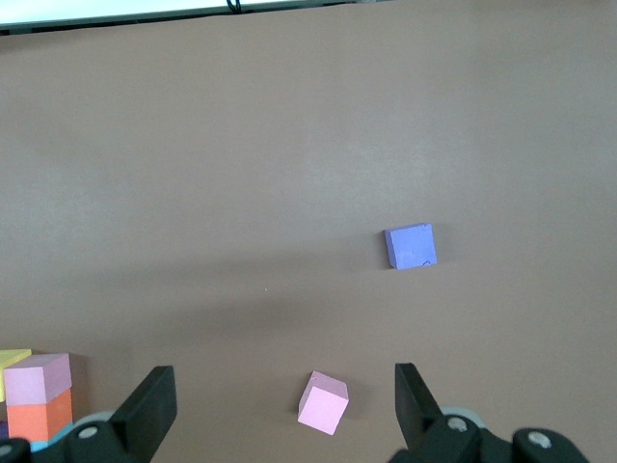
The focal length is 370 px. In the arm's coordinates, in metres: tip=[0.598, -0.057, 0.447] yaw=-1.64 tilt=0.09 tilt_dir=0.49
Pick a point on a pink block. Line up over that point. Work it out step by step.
Pink block: pixel (324, 400)
Spot straight below the gripper: (314, 257)
Gap right in the picture: about 0.014 m
Gap up in the picture: about -0.212 m
Picture right, in the arm's axes = (cos(yaw), sin(yaw)) = (cos(-1.64), sin(-1.64)) = (-0.069, -0.998)
Picture up, in the arm's axes = (-sin(yaw), cos(yaw)) = (0.998, -0.069)
Move = gap right * picture right + gap up * picture up = 0.014 * (-0.069, -0.998) + (-0.212) * (0.998, -0.069) = (-0.213, 0.001) m
Goal = tip + move = (0.598, -0.057) + (-0.213, 0.001) = (0.385, -0.056) m
Length of the move = sqrt((-0.213)^2 + 0.001^2) = 0.213 m
Lined up already (within 0.02 m)? 0.213 >= 0.02, so no
